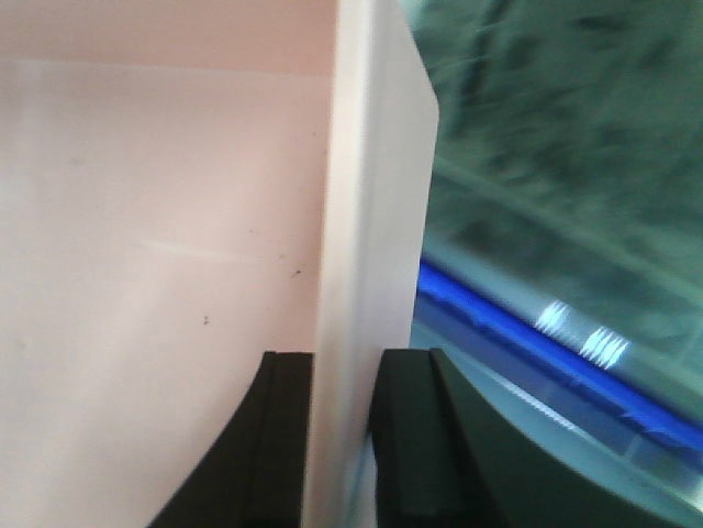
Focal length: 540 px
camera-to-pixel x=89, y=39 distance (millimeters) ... 202
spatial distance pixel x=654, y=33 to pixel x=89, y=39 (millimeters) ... 308
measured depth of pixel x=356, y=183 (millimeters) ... 89
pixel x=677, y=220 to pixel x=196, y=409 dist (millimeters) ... 273
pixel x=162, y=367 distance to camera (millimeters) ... 198
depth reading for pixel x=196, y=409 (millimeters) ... 193
